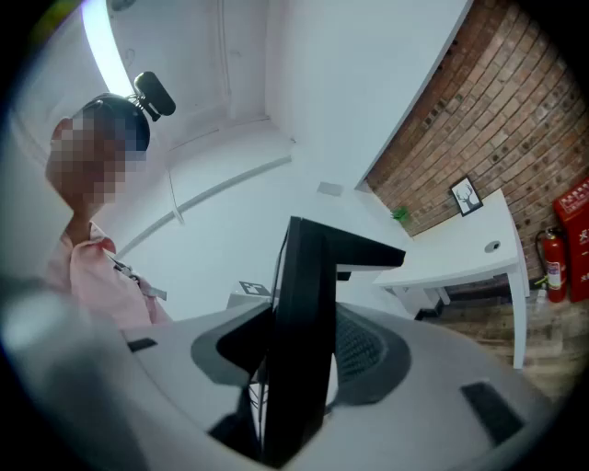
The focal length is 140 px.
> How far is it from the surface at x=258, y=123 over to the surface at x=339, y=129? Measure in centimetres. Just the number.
125.7
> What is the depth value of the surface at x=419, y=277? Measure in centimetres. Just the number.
51.7
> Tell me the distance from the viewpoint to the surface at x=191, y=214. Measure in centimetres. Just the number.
97.9
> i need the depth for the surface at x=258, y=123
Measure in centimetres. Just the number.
153.5
